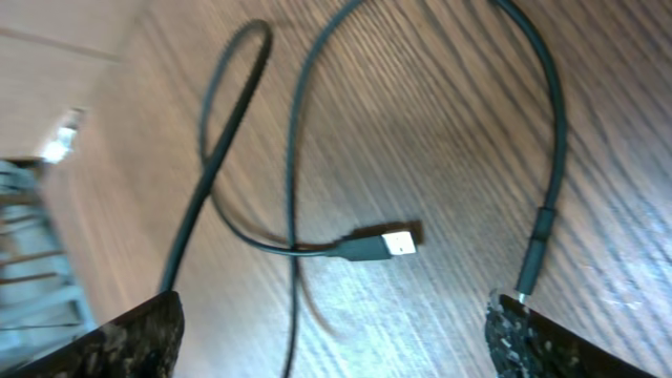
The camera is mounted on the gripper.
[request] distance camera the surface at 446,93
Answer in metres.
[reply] 0.151
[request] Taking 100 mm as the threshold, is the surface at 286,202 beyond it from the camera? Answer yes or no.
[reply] yes
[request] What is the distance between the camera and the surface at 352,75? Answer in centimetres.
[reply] 17.2
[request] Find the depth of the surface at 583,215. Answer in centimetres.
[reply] 13.1
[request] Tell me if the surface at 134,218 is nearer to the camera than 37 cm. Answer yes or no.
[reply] yes
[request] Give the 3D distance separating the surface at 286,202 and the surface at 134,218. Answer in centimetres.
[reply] 15.9
